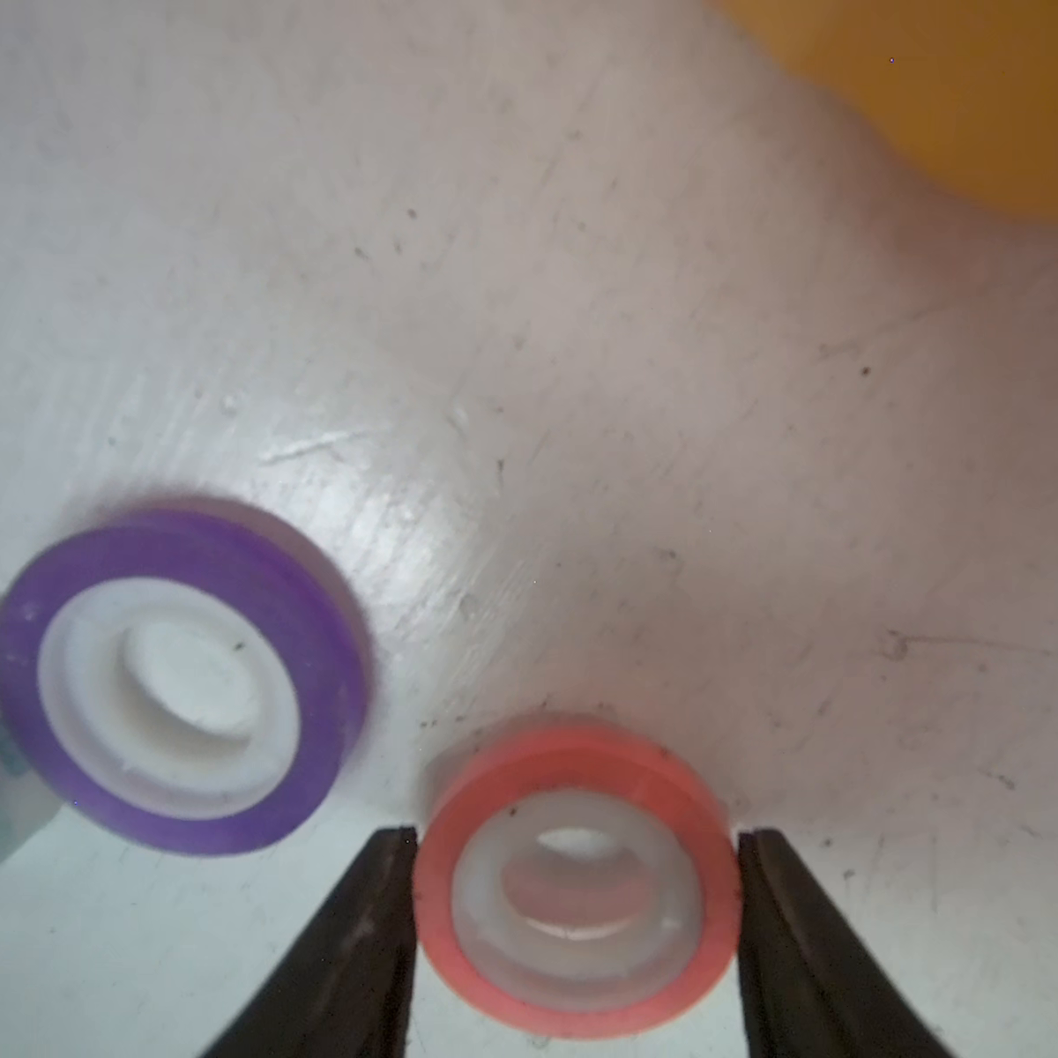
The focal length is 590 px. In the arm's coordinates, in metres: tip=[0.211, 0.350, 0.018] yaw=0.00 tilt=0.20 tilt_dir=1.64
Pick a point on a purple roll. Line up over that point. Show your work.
Purple roll: pixel (179, 663)
Where the gripper would land: (599, 818)
Gap right in the picture: about -0.070 m
Gap up in the picture: about 0.027 m
Picture right, in the arm's axes = (cos(yaw), sin(yaw)) = (cos(0.00), sin(0.00)) = (1.000, 0.000)
Picture up, in the arm's axes = (-sin(yaw), cos(yaw)) = (0.000, 1.000)
Move = gap right * picture right + gap up * picture up = -0.070 * (1.000, 0.000) + 0.027 * (0.000, 1.000) = (-0.070, 0.027) m
New position = tip + move = (0.211, 0.350) + (-0.070, 0.027) = (0.141, 0.377) m
Distance to move = sqrt((-0.070)^2 + 0.027^2) = 0.075 m
Already lined up (within 0.02 m)? 0.075 >= 0.02, so no
